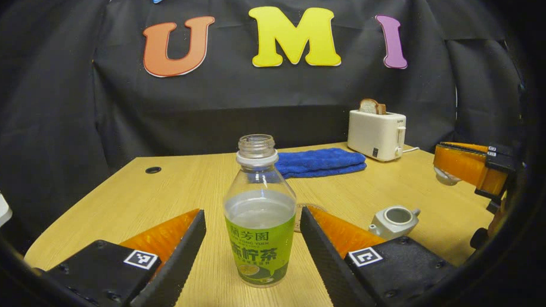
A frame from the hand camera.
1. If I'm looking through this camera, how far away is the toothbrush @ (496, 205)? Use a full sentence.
I don't see the toothbrush anywhere in the frame.
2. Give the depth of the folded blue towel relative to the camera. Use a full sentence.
The folded blue towel appears at a camera distance of 0.471m.
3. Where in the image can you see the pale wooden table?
(155, 197)
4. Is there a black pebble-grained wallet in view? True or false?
False.
